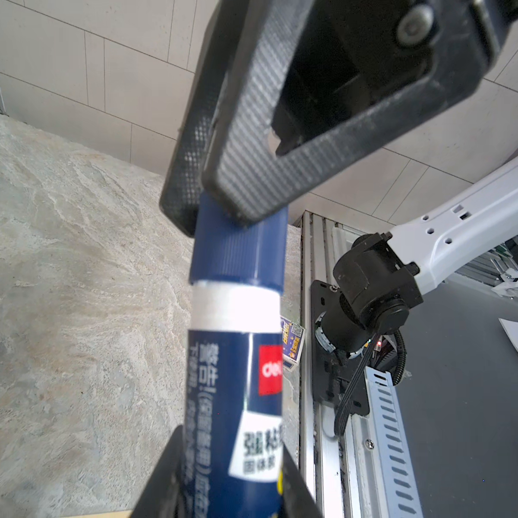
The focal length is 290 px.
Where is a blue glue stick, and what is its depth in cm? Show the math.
Pixel: (233, 358)
Endpoints: (187, 356), (282, 358)
Size in pixels = √((282 − 187)² + (358 − 356)²) = 95 px
Real size ≈ 2.3 cm
Depth = focal length × real size ÷ size in pixels = 290 × 2.3 ÷ 95 = 7.0 cm
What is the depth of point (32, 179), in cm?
48.7
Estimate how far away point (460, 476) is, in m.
0.342
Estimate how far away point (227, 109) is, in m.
0.063
